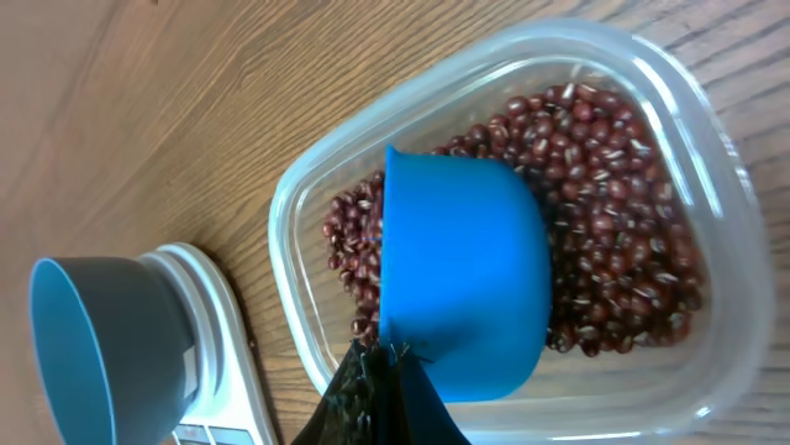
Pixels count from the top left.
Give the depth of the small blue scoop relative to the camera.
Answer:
108 millimetres
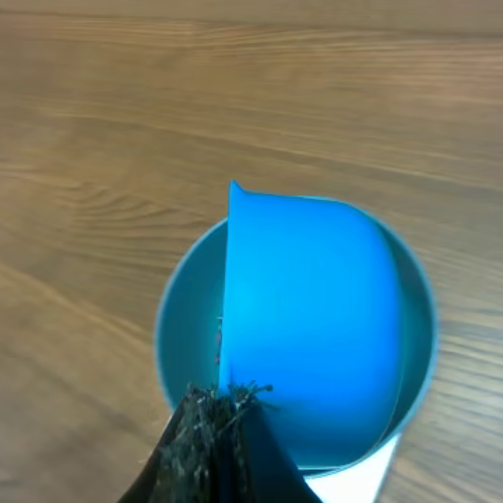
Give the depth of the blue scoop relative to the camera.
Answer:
105 millimetres
